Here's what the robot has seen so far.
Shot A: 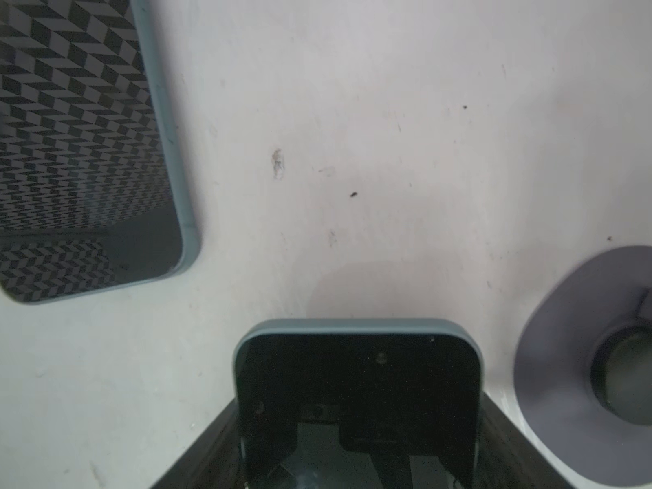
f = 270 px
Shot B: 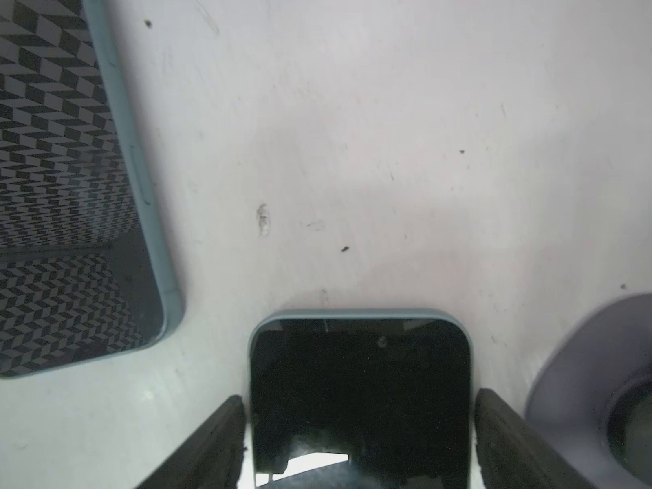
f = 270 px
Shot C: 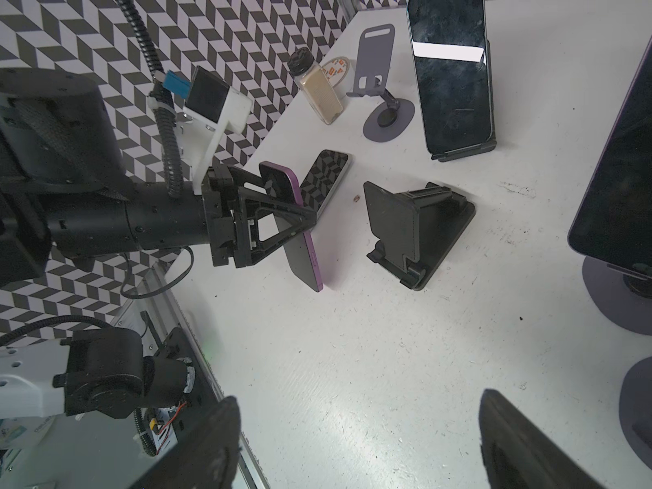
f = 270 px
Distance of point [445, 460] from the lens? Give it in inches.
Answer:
About 8.9 inches
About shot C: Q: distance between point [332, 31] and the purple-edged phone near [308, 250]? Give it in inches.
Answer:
About 22.6 inches
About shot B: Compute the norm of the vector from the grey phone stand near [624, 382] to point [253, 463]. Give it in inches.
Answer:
About 5.1 inches
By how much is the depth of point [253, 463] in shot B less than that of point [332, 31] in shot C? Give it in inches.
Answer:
21.9 inches
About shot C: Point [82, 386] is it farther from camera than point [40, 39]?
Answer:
No
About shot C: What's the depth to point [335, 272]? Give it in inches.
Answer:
About 14.6 inches
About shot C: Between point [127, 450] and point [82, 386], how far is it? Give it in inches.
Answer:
About 7.6 inches
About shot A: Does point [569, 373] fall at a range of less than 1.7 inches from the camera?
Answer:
No
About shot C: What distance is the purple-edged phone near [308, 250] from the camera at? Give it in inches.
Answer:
About 12.1 inches
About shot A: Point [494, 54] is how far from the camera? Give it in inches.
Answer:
About 3.8 inches
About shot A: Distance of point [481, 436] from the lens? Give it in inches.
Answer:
About 2.9 inches
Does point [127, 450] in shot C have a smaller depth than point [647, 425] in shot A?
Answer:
No
